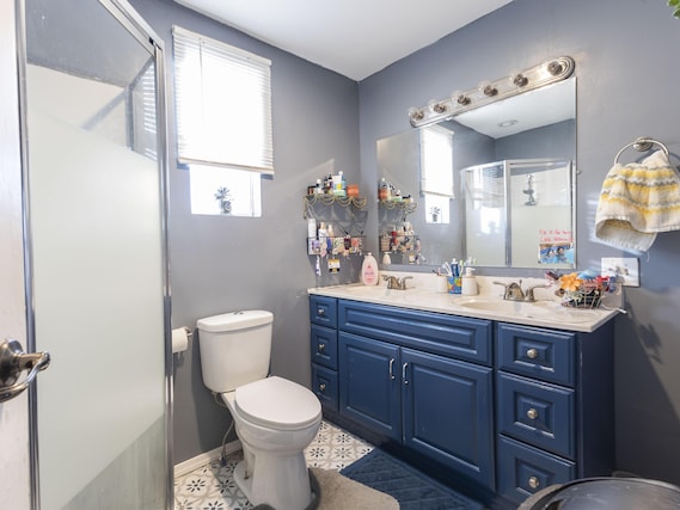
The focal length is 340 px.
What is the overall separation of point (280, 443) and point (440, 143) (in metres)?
1.89

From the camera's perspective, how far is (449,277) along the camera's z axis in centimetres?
206

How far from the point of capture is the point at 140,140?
1207 millimetres

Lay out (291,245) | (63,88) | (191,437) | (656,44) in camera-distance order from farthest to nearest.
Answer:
(291,245), (191,437), (656,44), (63,88)

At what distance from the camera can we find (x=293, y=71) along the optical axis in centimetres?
222

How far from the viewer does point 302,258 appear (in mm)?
2258

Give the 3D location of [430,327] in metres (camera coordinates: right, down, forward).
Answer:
(0.42, 0.34, 1.63)

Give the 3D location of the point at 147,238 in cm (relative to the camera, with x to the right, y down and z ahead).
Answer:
(-70, -6, 121)

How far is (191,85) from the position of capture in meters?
1.76

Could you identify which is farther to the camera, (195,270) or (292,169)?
(292,169)

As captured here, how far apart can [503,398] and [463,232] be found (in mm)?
998

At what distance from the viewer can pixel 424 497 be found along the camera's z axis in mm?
1559

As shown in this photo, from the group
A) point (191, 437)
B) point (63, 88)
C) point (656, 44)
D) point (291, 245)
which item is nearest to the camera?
point (63, 88)

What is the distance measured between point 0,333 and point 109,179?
2.18 feet

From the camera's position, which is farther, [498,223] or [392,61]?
[392,61]

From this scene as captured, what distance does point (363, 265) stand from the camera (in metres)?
2.47

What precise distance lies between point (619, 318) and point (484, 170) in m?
0.97

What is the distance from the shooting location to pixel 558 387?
4.19 ft

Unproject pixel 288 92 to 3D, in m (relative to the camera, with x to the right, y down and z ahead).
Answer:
(-0.34, -1.05, 2.20)

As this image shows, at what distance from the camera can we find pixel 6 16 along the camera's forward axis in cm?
53

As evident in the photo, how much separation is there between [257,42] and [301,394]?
2.00 metres

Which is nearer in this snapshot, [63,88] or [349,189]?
[63,88]

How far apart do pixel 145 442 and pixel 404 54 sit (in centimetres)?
252
